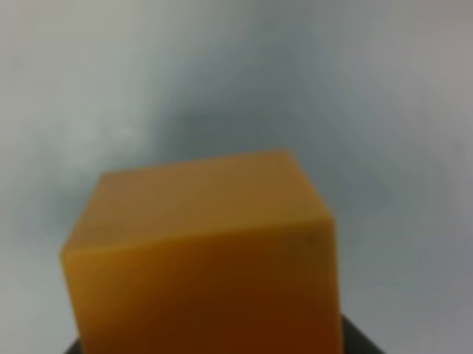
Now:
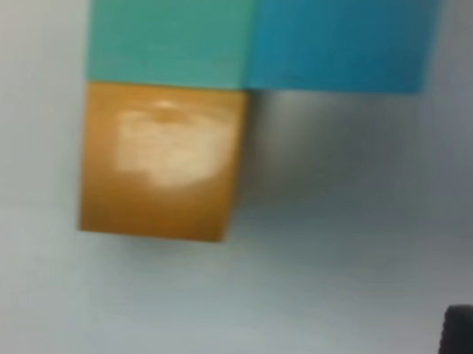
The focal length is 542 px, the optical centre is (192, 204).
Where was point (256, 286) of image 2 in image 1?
[4, 115]
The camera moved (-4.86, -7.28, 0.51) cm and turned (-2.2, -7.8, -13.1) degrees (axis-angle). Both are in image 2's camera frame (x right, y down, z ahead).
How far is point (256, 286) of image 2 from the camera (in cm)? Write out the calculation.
In image 1: (4, 115)
Lens distortion: small
With the camera's turn undone = (4, 115) rotated by (2.2, 7.8, 13.1) degrees = (108, 66)
Shift in y = 66 - 286 = -220 px
Pixels from centre = 66 - 204 = -138 px
Depth = (focal length · move down - pixels from centre · move ahead) / shift = (542 · (-7.28) - (-138) · 0.51) / (-220) = (-3945.76 - (-70.38)) / (-220) = -3875.38 / (-220) = 17.6 cm
